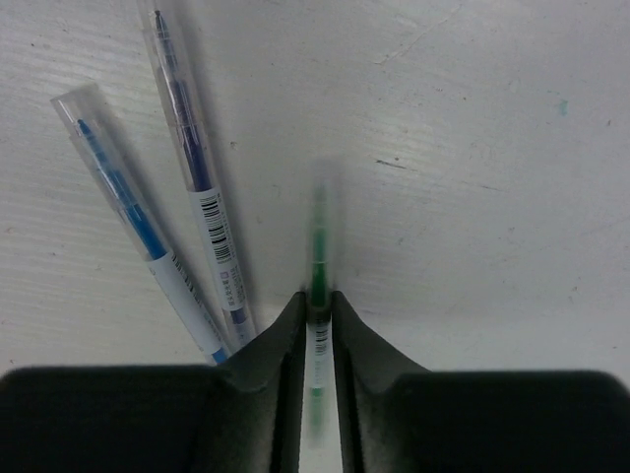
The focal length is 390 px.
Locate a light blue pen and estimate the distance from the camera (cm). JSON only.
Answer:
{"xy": [138, 222], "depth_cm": 12.4}

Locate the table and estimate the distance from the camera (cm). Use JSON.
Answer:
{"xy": [472, 148], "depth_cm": 11.8}

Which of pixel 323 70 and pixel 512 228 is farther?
pixel 512 228

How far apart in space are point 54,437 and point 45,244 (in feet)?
0.415

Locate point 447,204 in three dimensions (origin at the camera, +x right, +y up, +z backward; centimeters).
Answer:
(4.2, 1.3, -12.9)

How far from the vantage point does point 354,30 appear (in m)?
0.099

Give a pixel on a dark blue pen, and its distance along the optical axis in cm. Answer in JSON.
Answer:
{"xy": [197, 168], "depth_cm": 11.4}

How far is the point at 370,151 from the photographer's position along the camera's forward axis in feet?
0.386

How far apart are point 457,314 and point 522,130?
77 mm

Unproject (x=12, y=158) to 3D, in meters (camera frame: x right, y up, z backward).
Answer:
(-0.093, 0.025, -0.115)

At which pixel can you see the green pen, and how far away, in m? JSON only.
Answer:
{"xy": [318, 246], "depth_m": 0.137}

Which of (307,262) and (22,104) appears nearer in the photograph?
(22,104)

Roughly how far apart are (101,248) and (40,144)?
1.51 inches

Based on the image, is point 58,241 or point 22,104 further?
point 58,241

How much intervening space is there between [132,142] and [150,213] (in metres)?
0.024

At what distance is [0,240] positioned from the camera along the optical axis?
0.131 metres

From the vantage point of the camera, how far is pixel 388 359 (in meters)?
0.083

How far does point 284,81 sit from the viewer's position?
10.5 cm

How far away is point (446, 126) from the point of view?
0.375ft

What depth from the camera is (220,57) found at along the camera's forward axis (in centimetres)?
10.1

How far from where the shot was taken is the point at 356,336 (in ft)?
0.319
